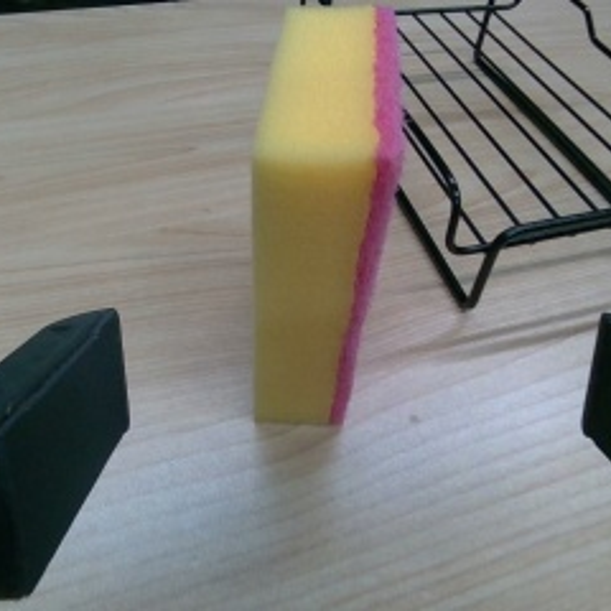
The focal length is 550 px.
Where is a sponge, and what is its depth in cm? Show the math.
Pixel: (322, 217)
Edges: (253, 215), (390, 215)
Apparent span = 390 − 253 = 137 px
Actual span ≈ 2.9 cm
Distance = focal length × actual span / apparent span = 550 × 2.9 / 137 = 11.6 cm
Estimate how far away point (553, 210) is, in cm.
26.5
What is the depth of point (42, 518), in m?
0.071
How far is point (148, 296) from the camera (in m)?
0.221
